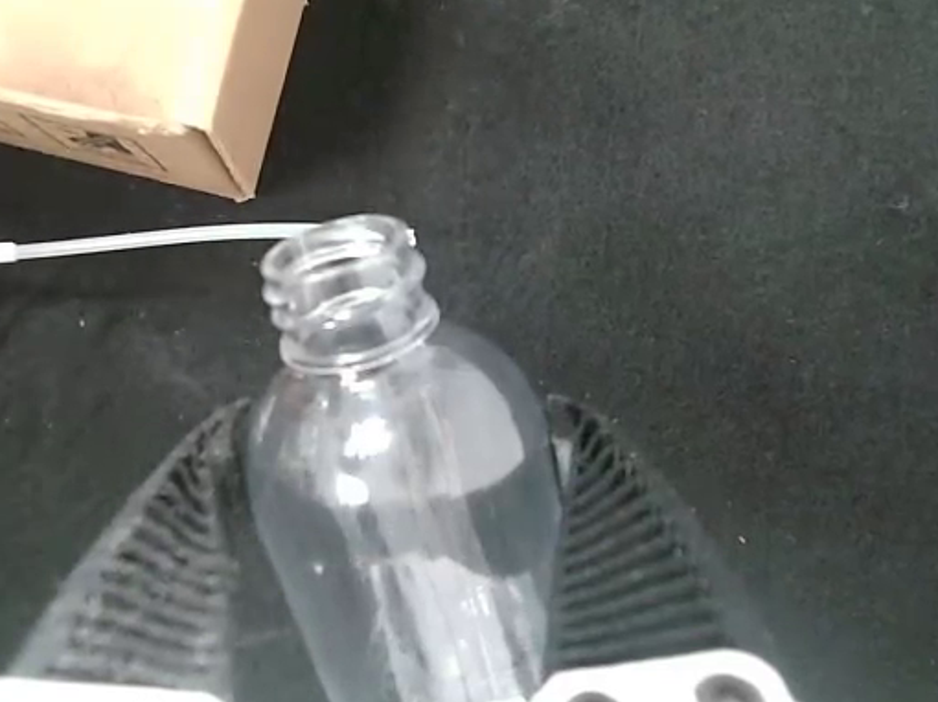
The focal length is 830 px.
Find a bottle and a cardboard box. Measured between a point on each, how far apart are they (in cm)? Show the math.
Bottle: pixel (403, 478), depth ≈ 10.2 cm
Cardboard box: pixel (109, 28), depth ≈ 15.9 cm
Gap across the image ≈ 9.5 cm
Depth gap = 15.9 - 10.2 = 5.7 cm
Distance = sqrt(gap across the image^2 + depth gap^2) = sqrt(9.5^2 + 5.7^2) = 11.1 cm
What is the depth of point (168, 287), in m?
0.195
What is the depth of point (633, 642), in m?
0.084
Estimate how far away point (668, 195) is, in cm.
19.8
